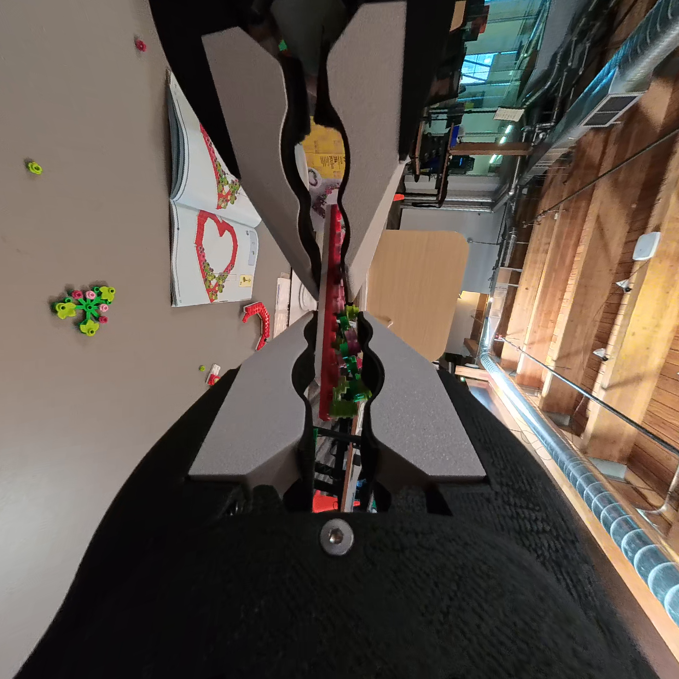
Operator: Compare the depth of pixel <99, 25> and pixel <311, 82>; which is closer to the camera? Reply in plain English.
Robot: That's pixel <311, 82>.
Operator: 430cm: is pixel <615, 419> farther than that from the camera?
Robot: no
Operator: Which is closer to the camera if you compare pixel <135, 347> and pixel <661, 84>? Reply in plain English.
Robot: It's pixel <135, 347>.
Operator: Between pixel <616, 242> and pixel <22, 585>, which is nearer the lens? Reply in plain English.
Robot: pixel <22, 585>
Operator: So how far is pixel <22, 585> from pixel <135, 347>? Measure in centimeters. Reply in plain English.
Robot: 22.5cm or so.
